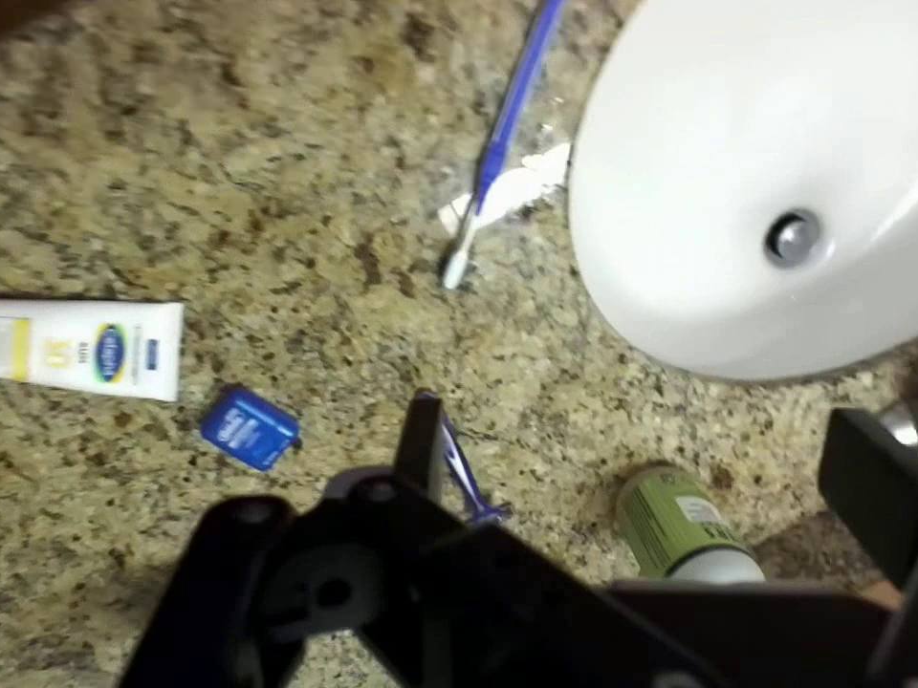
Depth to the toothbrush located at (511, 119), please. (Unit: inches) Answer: 16.2 inches
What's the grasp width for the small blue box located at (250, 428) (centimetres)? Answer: 5.4 centimetres
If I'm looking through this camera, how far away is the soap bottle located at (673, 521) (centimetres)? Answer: 47.5 centimetres
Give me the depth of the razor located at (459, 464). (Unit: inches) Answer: 19.8 inches
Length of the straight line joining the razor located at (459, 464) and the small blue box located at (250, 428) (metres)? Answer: 0.144 metres
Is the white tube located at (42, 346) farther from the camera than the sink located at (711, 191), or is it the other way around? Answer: the sink
